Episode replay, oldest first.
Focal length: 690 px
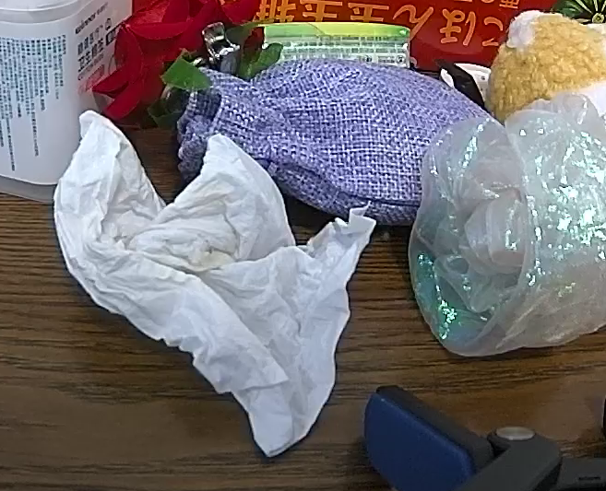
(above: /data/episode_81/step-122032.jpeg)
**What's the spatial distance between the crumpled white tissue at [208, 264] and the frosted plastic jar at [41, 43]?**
7.7 cm

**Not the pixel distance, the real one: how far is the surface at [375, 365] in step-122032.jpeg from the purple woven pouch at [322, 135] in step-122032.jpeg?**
6.6 cm

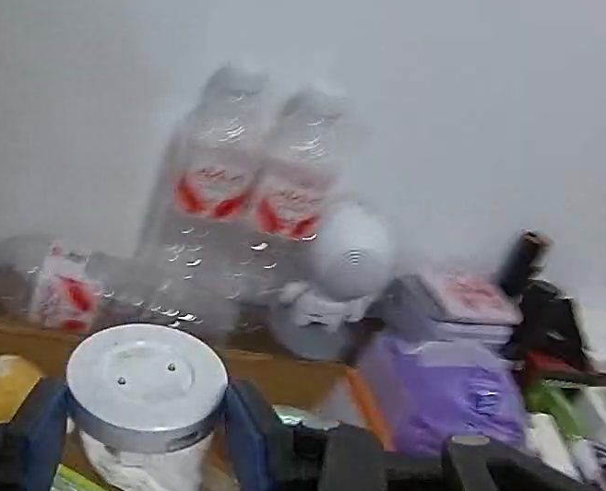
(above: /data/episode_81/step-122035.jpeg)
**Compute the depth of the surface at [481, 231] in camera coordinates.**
68.7 cm

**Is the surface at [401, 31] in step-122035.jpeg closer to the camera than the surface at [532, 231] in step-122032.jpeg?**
No

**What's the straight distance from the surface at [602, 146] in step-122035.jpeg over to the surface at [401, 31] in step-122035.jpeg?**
27.9 cm

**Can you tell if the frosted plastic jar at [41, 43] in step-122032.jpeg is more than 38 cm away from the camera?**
No

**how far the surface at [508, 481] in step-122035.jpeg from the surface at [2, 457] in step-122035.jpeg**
7.7 cm

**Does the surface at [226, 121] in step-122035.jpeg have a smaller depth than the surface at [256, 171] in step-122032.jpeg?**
No

